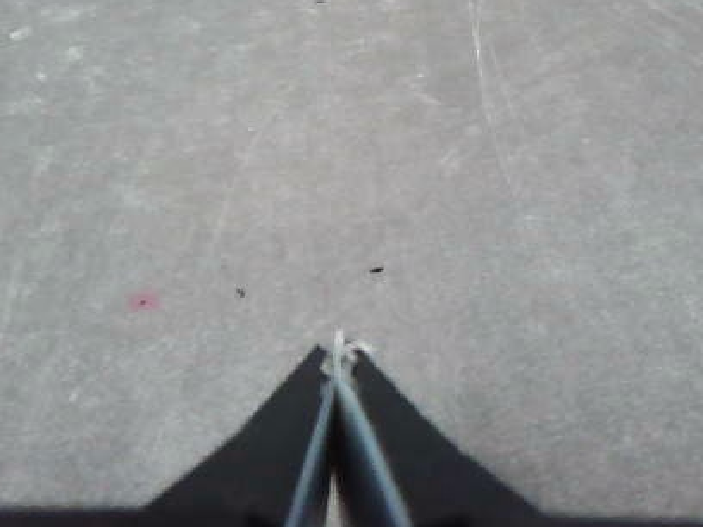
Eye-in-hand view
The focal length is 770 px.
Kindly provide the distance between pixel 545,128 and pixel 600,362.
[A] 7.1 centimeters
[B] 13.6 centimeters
B
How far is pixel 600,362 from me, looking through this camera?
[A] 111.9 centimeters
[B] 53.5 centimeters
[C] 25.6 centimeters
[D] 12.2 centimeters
C
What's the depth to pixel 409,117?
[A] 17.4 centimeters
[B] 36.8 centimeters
B
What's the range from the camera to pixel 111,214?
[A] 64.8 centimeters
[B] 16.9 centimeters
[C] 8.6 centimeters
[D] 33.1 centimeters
D
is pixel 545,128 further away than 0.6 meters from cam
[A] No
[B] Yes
A
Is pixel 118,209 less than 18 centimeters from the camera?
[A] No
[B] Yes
A
